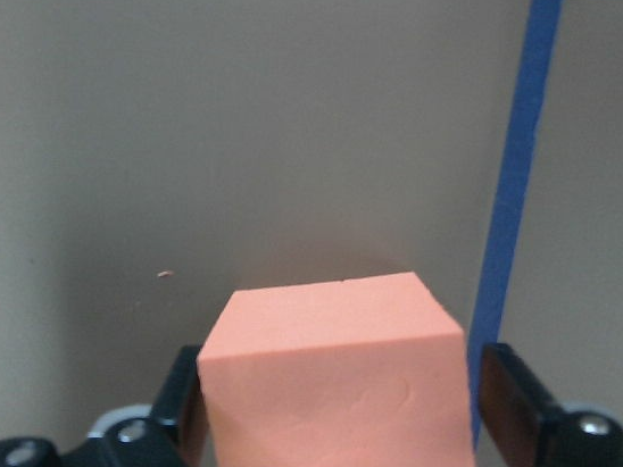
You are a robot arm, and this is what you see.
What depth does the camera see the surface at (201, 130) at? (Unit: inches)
Roughly 6.8 in from the viewpoint.
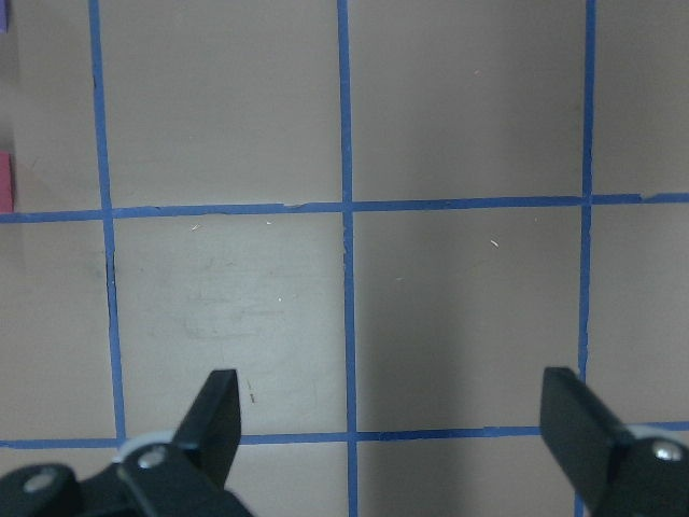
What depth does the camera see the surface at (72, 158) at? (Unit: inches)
Roughly 19.5 in from the viewpoint.
